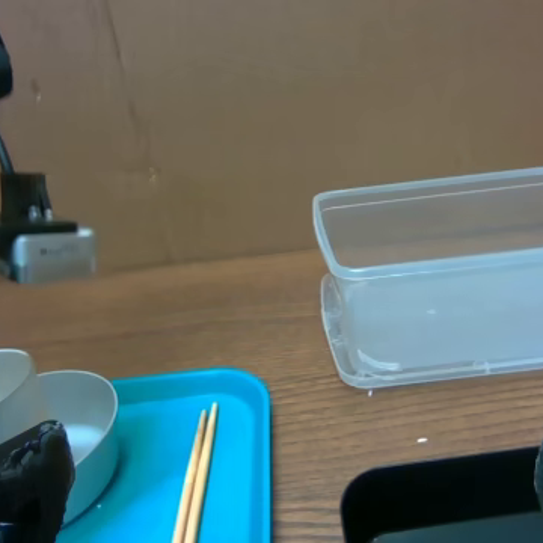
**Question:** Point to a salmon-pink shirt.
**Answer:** No salmon-pink shirt in view, so I can't say.

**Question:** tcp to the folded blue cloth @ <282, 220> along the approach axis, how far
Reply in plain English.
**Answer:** I don't see a folded blue cloth.

